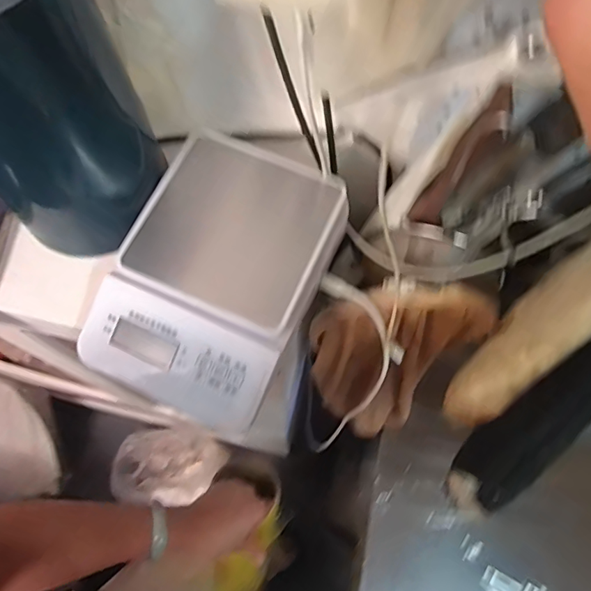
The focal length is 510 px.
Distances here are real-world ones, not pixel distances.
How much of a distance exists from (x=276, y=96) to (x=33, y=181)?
0.231m

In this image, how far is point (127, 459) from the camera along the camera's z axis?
49.62 inches

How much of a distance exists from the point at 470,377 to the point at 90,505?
369 millimetres

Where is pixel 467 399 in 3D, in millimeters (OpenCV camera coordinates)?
(131, 79, 385)

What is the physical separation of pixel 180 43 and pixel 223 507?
0.467m

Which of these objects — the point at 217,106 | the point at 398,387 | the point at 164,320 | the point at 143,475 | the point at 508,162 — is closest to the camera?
the point at 508,162

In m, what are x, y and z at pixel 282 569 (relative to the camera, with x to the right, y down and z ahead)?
(-0.033, 0.703, 1.296)

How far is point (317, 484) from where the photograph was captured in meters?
1.204

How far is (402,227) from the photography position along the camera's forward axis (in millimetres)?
467

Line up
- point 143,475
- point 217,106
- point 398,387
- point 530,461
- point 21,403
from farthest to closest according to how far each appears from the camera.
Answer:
point 143,475, point 21,403, point 398,387, point 217,106, point 530,461

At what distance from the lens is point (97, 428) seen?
4.784 feet

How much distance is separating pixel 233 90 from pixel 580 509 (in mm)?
824

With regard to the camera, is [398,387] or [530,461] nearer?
[530,461]

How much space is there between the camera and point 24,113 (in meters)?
0.373

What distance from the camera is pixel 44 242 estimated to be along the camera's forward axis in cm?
48.9

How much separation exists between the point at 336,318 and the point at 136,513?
284 mm

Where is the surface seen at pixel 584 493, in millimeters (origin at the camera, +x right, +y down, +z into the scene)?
(471, 322, 823)

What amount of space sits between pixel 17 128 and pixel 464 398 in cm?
40.0

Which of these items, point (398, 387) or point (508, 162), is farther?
point (398, 387)

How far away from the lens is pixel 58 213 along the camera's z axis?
1.574 feet

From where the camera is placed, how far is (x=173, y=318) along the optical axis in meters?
0.401

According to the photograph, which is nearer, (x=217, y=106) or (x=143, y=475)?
(x=217, y=106)

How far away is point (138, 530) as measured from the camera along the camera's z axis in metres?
0.499
